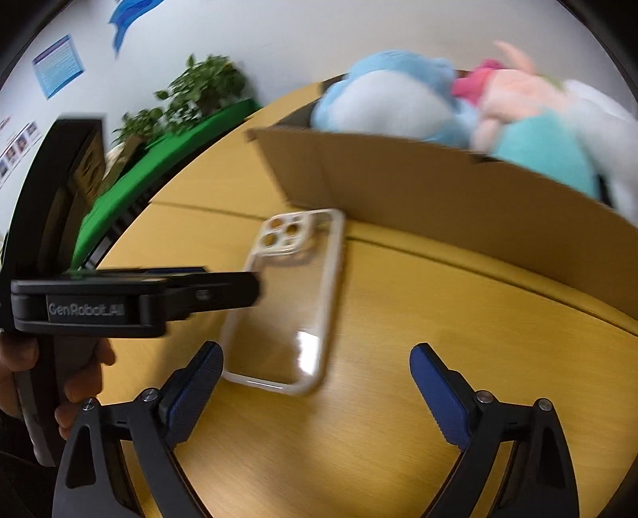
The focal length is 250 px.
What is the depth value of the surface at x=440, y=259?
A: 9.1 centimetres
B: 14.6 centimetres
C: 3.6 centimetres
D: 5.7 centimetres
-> B
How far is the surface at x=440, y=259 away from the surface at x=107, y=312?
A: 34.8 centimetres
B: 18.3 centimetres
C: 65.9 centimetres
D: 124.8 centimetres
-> B
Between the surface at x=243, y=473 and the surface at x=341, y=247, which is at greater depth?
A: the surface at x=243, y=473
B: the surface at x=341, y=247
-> B
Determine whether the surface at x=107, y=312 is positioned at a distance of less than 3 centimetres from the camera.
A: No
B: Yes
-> A
